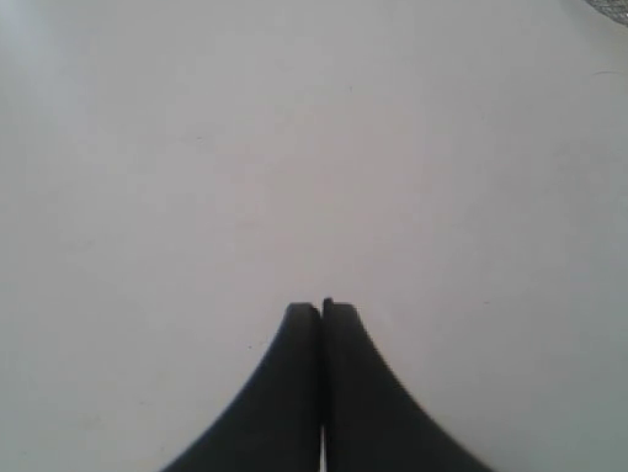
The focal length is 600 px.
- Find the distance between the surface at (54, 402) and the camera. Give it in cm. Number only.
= 22.9
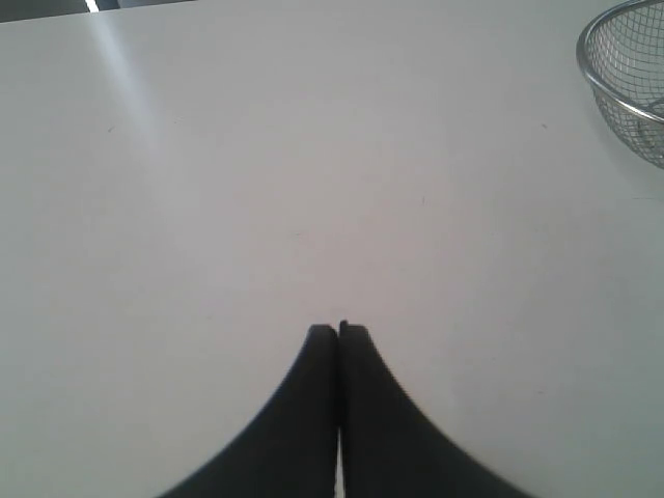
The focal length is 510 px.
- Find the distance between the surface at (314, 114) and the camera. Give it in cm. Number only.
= 43.8
